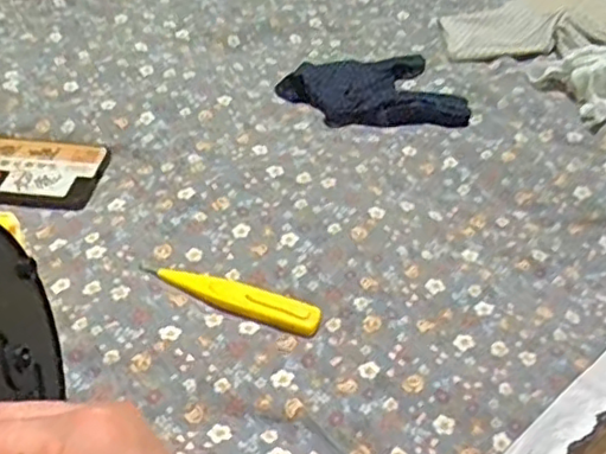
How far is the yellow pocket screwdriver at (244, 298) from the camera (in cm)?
47.6
